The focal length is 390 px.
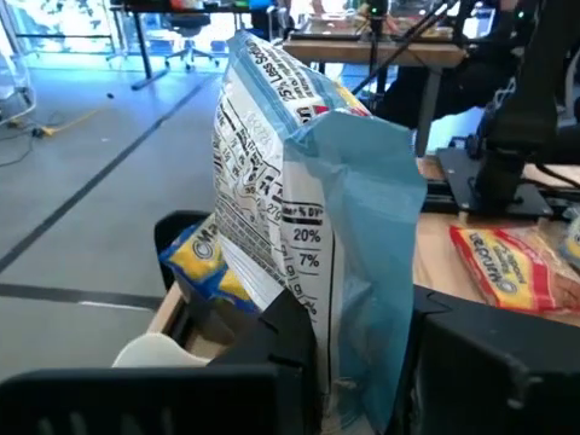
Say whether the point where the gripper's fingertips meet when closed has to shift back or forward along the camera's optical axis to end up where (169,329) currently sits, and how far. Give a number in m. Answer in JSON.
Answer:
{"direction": "forward", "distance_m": 0.259}

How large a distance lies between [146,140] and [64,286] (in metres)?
1.658

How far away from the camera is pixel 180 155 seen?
2.765m

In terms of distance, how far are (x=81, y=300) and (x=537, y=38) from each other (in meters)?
1.645

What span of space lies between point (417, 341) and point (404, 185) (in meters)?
0.028

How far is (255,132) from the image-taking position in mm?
102

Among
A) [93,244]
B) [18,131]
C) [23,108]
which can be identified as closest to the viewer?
[93,244]

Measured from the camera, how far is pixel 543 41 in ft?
1.405

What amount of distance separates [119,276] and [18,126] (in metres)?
2.464

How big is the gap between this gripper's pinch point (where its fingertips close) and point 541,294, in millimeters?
383

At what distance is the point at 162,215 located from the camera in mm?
2073

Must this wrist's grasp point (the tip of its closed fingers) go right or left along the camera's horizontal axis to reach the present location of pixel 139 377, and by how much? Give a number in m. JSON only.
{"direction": "left", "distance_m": 0.025}

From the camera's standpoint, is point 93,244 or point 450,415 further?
point 93,244

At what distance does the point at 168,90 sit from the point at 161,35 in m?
0.908

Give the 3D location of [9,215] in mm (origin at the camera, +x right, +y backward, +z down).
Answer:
(-1500, -2093, -10)

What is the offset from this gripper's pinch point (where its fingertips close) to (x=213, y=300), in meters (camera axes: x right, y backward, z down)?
(-0.080, -0.239, 0.054)

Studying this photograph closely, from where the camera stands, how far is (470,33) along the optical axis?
6.839 feet

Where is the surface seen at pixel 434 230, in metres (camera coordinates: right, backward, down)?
(0.202, -0.544, 0.018)

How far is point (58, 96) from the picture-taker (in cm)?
409.7

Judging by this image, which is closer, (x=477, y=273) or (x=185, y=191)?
(x=477, y=273)

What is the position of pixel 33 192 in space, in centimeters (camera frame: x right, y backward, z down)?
(-150.8, -230.4, -14.6)

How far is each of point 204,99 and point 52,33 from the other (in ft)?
6.968

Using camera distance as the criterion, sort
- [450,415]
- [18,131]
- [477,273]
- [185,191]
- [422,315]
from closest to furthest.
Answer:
[450,415] → [422,315] → [477,273] → [185,191] → [18,131]

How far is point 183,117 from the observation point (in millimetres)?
3471

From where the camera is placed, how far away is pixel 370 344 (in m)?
0.073

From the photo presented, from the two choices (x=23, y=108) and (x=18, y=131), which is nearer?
(x=18, y=131)

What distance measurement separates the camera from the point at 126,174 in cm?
250.2
